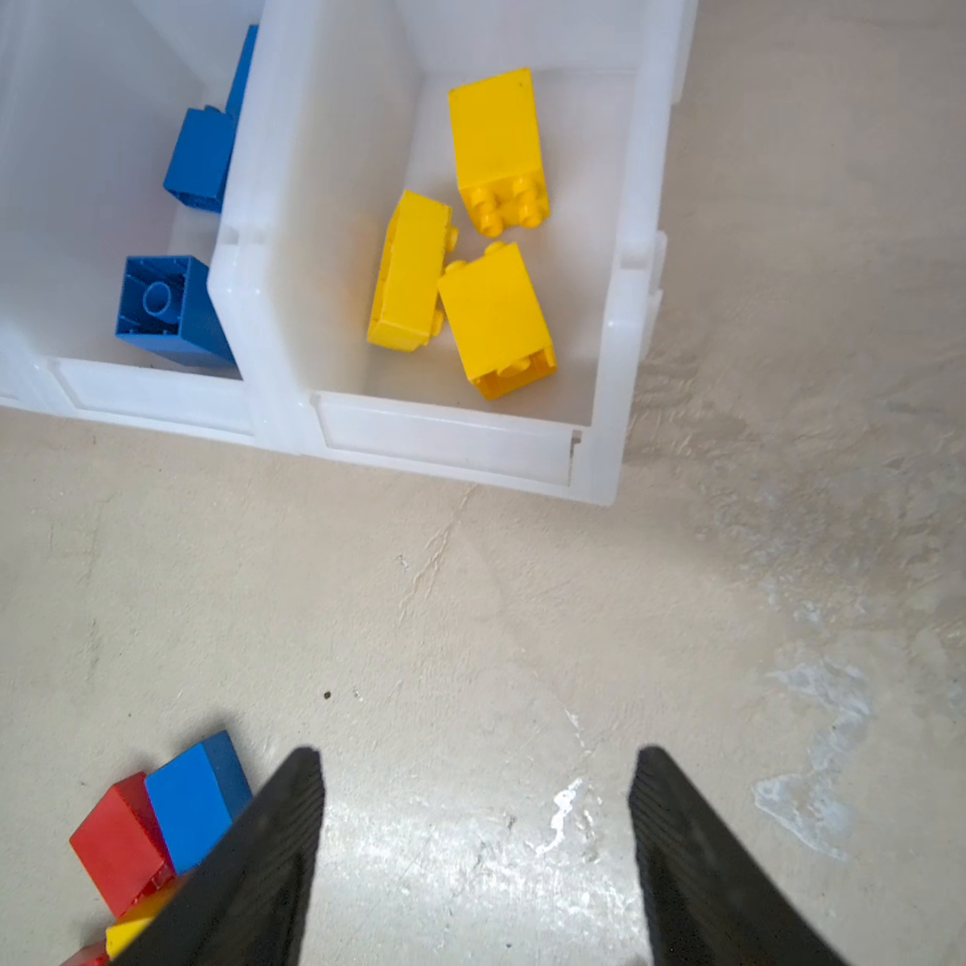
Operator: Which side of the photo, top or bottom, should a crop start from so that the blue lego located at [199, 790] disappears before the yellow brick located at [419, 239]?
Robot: bottom
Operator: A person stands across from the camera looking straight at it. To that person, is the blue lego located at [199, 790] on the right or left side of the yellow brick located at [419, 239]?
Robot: right
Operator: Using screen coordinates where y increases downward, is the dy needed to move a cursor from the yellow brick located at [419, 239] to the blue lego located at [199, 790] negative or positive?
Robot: positive
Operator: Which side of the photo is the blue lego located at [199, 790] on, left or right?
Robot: left
